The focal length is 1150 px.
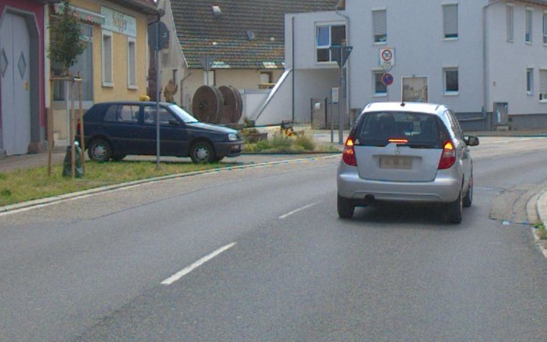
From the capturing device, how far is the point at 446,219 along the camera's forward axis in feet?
52.4

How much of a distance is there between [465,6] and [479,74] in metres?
3.32

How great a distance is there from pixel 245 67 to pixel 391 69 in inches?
826

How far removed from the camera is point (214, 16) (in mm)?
79990

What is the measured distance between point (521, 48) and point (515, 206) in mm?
42140

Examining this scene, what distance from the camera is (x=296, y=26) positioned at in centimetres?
7046

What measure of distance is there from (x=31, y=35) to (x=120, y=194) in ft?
47.6

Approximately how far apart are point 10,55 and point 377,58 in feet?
95.2

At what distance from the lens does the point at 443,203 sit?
1552 centimetres

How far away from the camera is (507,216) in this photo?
1675cm

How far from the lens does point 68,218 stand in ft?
50.6

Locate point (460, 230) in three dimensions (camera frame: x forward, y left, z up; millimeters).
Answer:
(14658, -2410, -741)

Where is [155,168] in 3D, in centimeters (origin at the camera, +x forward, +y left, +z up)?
(2442, 248, 6)

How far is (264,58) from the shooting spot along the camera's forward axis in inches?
3109

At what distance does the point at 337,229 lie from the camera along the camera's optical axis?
14.7 m

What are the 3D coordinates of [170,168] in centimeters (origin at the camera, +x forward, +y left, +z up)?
(2449, 216, 6)

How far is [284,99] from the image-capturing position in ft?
231

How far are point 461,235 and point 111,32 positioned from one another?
27500mm
